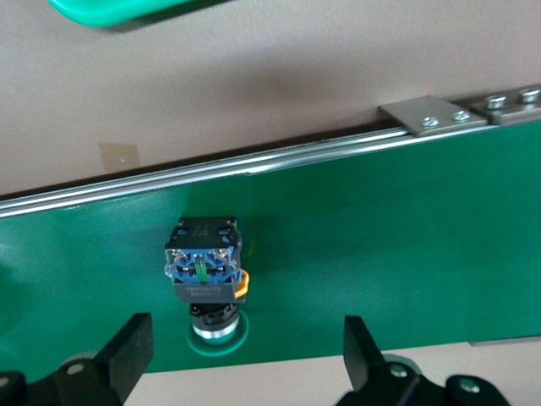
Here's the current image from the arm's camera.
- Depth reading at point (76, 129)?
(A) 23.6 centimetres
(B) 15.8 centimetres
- A
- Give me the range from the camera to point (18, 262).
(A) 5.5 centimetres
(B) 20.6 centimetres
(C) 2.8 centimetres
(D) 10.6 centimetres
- B
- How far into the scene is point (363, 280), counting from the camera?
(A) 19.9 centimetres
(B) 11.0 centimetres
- A
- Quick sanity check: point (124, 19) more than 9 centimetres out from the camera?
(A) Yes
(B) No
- A
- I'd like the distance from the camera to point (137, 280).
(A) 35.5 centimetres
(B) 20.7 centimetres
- B
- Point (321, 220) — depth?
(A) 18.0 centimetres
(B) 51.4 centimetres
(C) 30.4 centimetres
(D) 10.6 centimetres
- A
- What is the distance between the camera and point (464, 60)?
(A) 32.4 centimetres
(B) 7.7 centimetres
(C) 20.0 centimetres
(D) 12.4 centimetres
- C
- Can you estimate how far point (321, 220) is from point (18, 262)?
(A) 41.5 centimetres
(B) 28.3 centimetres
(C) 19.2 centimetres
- C
